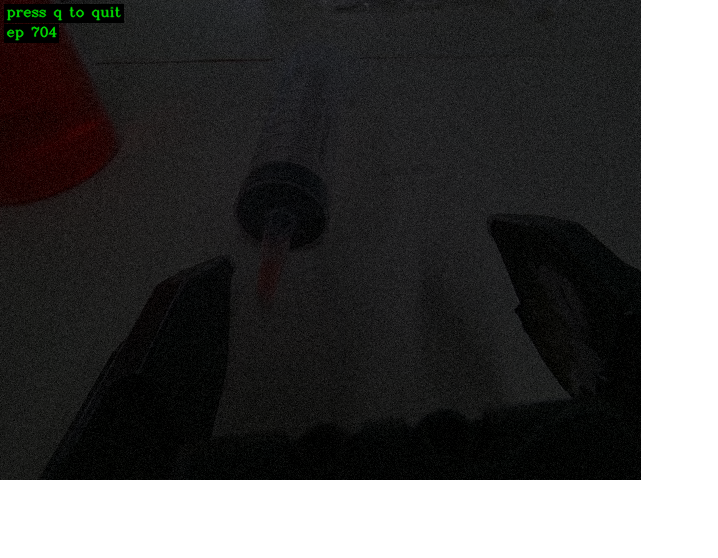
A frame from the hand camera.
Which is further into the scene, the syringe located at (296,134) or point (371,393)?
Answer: the syringe located at (296,134)
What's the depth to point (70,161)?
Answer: 17.8 cm
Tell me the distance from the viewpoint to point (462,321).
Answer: 11.7 cm
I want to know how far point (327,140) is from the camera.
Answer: 16.3 cm
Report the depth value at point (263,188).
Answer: 12.9 cm
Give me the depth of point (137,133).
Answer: 20.9 cm
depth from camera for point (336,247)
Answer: 14.2 cm
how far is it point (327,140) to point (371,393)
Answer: 10.1 cm
